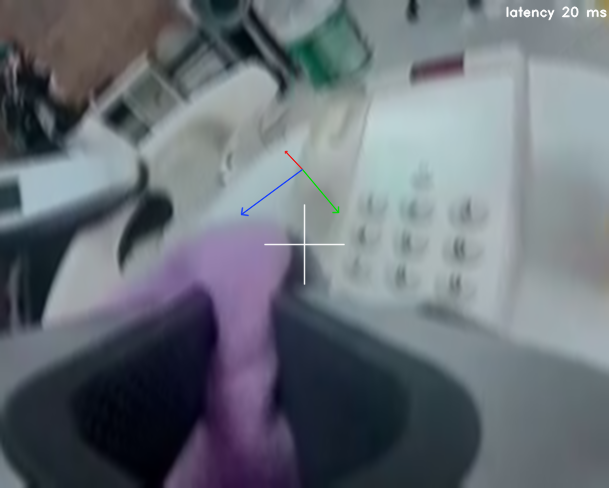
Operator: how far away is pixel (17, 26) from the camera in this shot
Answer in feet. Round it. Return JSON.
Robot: {"value_ft": 7}
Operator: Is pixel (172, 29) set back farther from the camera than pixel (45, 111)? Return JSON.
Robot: {"value": true}
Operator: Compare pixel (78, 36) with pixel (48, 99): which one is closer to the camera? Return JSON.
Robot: {"value": "pixel (48, 99)"}
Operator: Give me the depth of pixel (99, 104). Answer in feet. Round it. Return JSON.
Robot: {"value_ft": 8}
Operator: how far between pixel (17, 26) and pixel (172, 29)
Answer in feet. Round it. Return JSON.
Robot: {"value_ft": 5}
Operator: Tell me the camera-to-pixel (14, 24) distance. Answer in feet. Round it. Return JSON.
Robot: {"value_ft": 6}
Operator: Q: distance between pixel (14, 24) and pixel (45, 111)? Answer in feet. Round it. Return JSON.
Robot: {"value_ft": 4}
